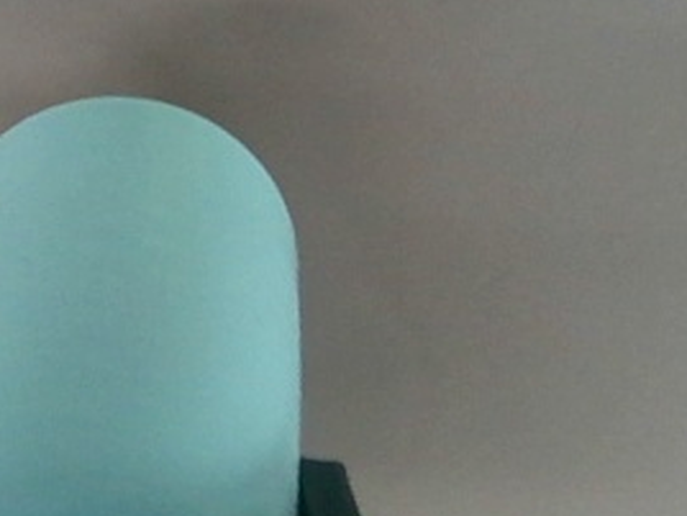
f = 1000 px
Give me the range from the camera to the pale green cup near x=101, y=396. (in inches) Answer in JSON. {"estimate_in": 4.8}
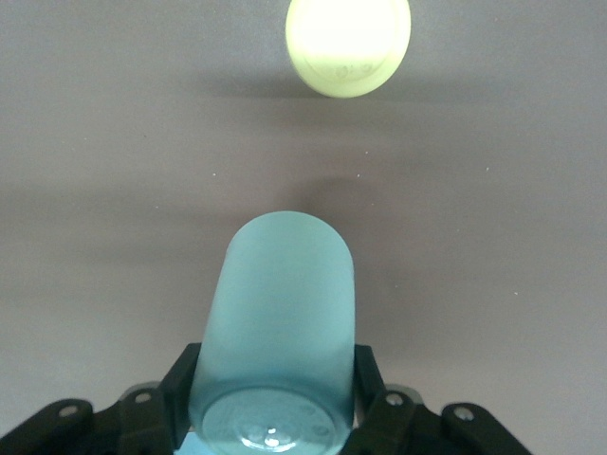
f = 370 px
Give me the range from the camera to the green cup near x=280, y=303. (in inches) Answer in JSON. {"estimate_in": 5.1}
